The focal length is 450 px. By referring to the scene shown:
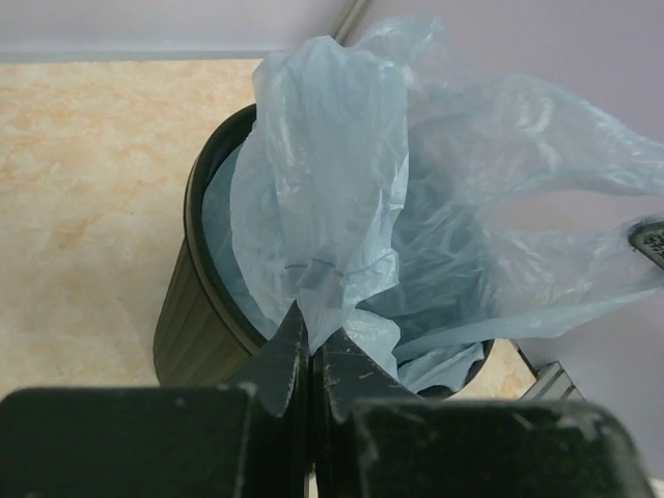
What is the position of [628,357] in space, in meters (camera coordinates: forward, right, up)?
(0.687, 0.445, -0.163)

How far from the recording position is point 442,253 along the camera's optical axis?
26.1cm

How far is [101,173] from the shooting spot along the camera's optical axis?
0.526 metres

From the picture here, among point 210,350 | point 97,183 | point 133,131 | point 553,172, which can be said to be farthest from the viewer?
point 133,131

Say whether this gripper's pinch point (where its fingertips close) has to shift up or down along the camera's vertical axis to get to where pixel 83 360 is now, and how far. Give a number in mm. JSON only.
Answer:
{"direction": "down", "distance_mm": 89}

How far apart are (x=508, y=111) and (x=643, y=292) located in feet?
0.407

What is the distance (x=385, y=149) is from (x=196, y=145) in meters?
0.523

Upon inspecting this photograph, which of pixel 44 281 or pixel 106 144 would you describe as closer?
pixel 44 281

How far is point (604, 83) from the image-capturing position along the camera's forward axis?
0.610 meters

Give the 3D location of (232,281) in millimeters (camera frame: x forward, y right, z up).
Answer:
(252, -56, -18)

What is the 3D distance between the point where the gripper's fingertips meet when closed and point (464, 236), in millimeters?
139

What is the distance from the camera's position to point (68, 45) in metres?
0.594

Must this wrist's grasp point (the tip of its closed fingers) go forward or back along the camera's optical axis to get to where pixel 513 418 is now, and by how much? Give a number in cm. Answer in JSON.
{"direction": "back", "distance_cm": 11.5}

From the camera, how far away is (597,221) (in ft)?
2.171

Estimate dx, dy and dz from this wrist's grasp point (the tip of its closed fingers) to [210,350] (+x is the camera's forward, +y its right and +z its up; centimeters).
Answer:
(14.4, -7.4, -4.7)

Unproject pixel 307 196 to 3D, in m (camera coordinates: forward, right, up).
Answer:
(0.157, -0.009, 0.018)

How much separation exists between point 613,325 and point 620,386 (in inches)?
4.04

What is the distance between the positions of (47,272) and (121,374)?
130 millimetres

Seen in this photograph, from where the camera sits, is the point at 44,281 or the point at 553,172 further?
the point at 44,281

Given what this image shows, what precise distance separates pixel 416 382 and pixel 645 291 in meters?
0.134

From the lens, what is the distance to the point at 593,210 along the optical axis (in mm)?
661

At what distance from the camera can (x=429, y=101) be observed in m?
0.241

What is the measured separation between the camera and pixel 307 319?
126 mm

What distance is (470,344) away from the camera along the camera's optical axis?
271mm

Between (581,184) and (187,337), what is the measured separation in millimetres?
268

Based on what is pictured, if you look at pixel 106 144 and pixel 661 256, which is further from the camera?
pixel 106 144

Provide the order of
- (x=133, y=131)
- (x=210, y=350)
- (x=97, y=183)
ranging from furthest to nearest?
(x=133, y=131), (x=97, y=183), (x=210, y=350)
